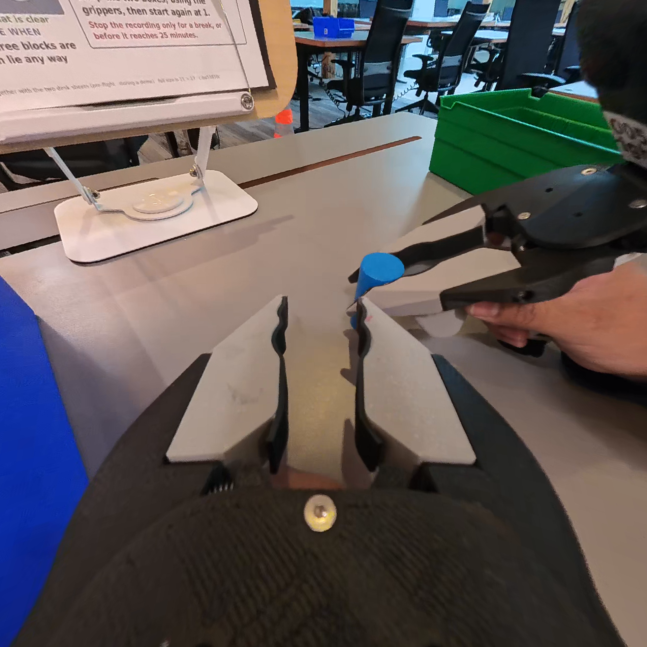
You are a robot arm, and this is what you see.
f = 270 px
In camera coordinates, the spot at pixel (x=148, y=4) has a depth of 20.8 centimetres.
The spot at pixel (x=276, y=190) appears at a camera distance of 41.8 centimetres.
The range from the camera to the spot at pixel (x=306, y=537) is 4.7 centimetres.
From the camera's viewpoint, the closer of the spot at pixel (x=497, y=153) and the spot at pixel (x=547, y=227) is the spot at pixel (x=547, y=227).
